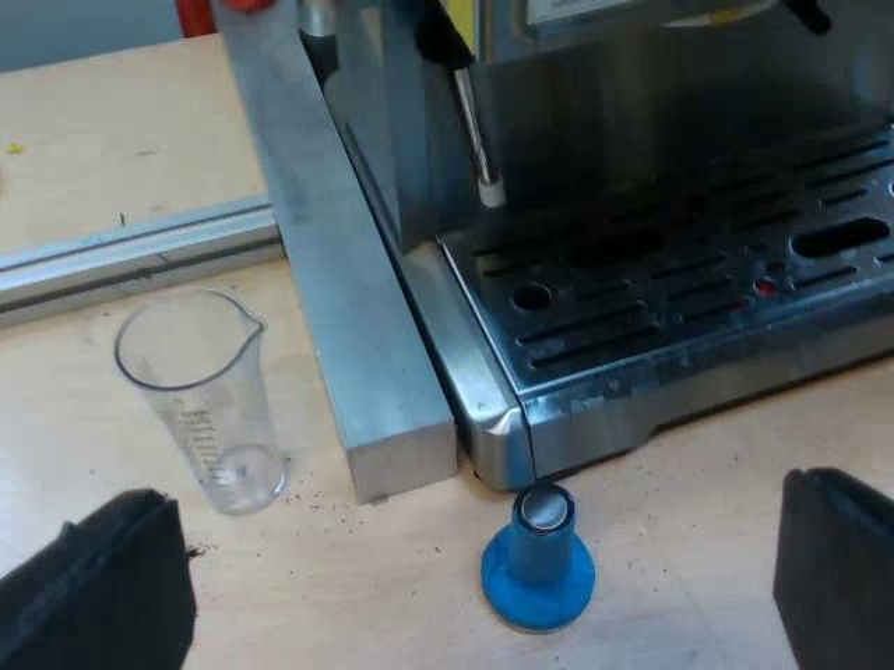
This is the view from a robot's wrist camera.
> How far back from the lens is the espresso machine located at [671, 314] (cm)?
About 40.4 cm.
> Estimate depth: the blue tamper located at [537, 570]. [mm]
Roughly 344 mm from the viewpoint.
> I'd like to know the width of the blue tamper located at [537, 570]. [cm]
Maybe 4.8 cm.
